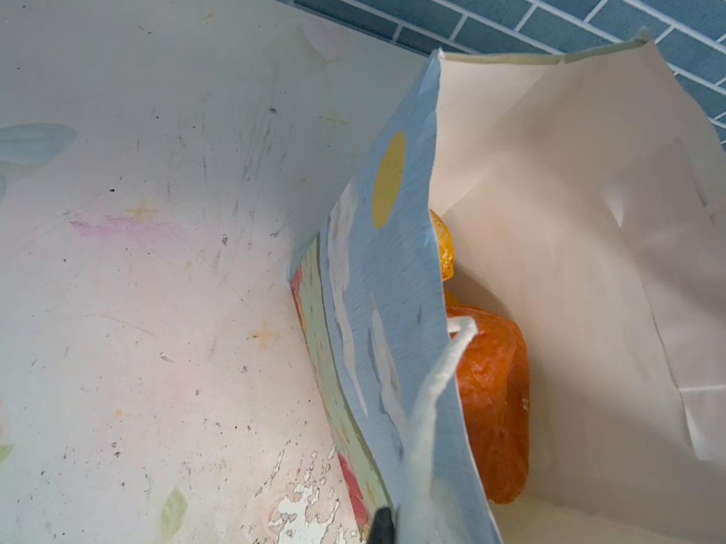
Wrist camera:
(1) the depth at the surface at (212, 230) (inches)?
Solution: 14.5in
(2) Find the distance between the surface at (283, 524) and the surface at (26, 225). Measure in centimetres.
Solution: 29.1cm
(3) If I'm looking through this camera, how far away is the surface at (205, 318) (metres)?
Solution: 0.346m
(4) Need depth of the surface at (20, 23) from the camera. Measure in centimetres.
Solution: 37.7cm
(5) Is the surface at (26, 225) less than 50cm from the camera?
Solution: yes
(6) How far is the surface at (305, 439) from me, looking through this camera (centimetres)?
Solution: 34.0cm
